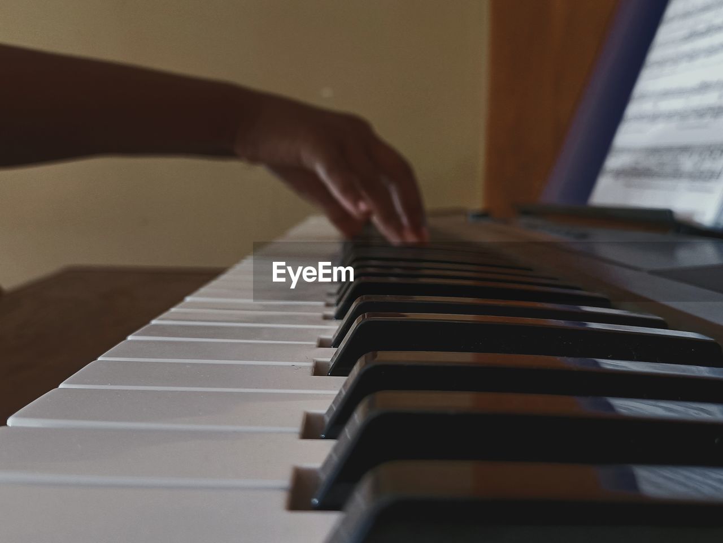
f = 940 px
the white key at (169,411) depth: 0.17 meters
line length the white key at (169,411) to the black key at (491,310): 0.07 meters
